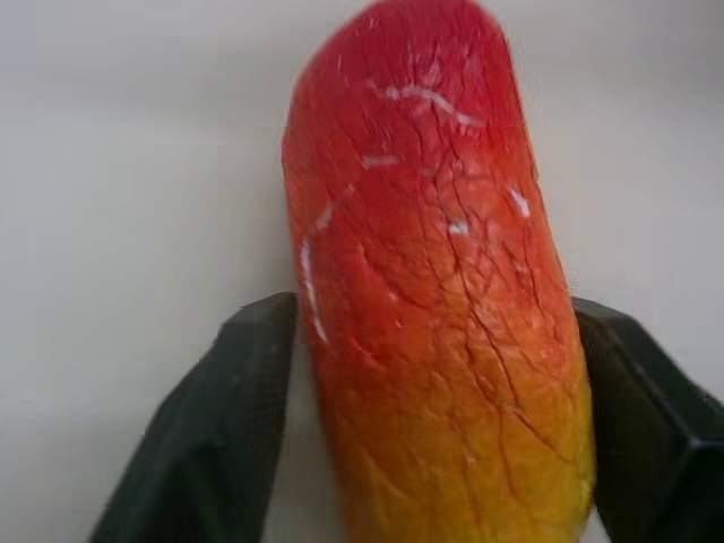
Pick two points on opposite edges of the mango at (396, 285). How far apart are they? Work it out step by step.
Real span ≈ 4.2 cm
Edges: (301, 303), (558, 256)
Span in pixels = √((558 − 301)² + (303 − 256)²) = 261 px
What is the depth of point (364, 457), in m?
0.066
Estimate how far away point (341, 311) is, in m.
0.068
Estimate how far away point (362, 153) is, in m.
0.072
